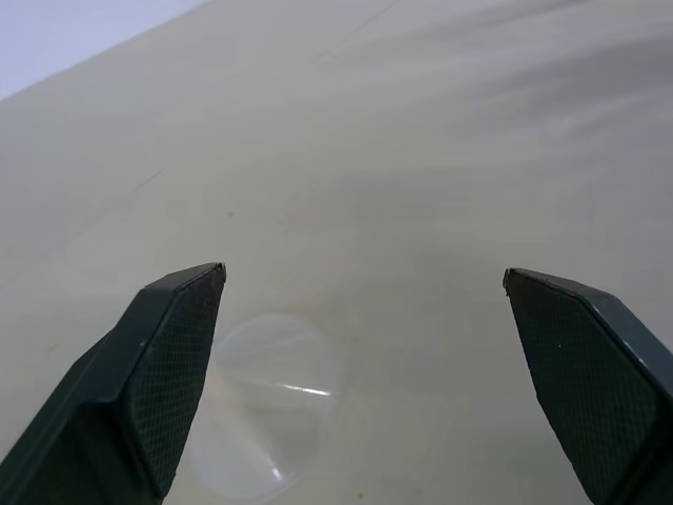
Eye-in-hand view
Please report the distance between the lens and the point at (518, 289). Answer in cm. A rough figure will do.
about 10 cm
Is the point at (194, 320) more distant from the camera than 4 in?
no
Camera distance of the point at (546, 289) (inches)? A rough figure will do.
about 3 in
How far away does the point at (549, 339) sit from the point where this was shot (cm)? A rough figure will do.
about 8 cm
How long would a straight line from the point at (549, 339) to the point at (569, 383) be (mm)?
about 9 mm
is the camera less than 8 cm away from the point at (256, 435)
no
